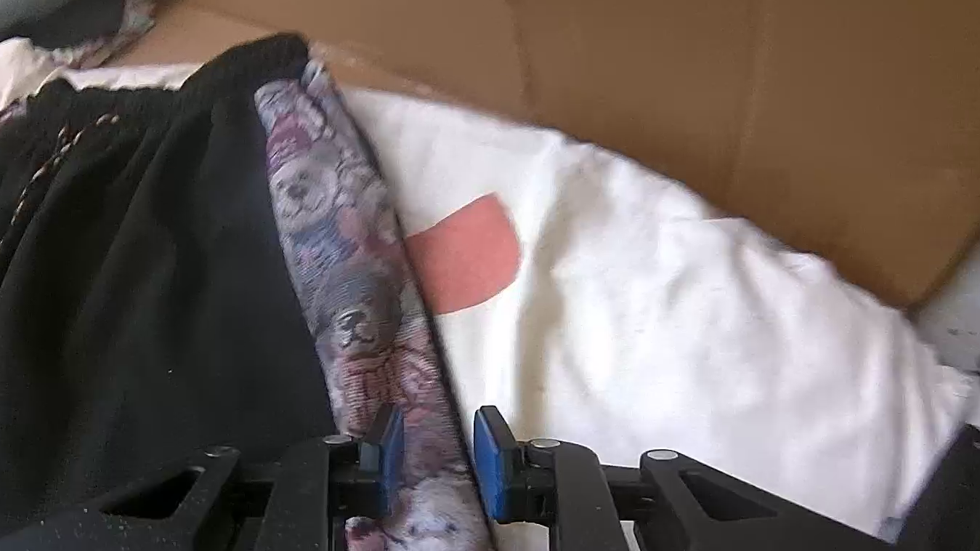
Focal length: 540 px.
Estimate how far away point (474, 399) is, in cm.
18.1
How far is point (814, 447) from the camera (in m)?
0.144
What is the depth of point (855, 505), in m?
0.131
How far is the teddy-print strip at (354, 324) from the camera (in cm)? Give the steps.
True span ≈ 4.2 cm
Edges: (311, 336), (424, 305)
Span in the image = sqrt((424 - 311)^2 + (336 - 305)^2) = 117 px
Depth = focal length * true span / span in the image = 540 * 4.2 / 117 = 19.4 cm
